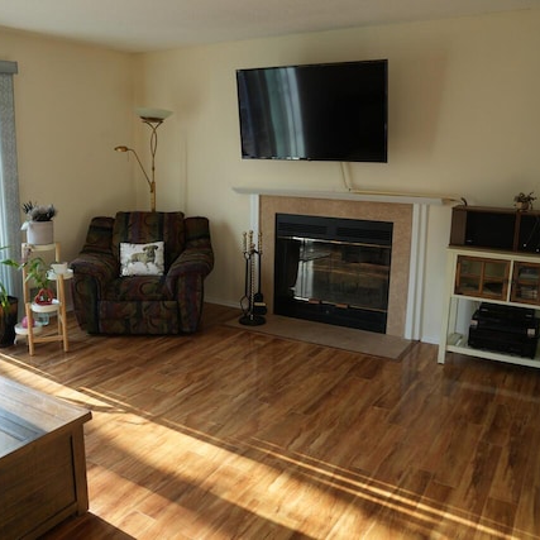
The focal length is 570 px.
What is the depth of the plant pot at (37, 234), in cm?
419.5
